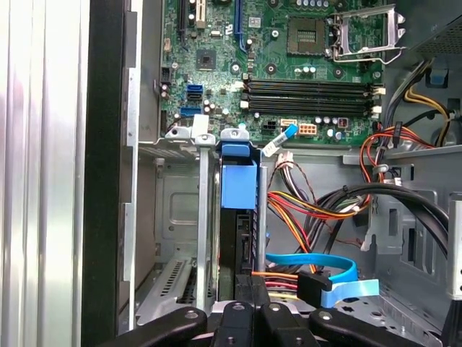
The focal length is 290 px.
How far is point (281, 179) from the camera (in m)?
0.32
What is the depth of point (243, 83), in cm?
30.0
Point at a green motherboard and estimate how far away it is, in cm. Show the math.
Position in the image: (255, 54)
Edge pixels: (161, 69), (381, 73)
Size in the image = √((381 - 161)² + (73 - 69)²) = 220 px
Physical size ≈ 24.1 cm
Depth = focal length · physical size / size in the image = 290 · 24.1 / 220 = 31.8 cm
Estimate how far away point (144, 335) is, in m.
0.09
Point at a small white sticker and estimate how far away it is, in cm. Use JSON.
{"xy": [254, 21], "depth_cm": 31.2}
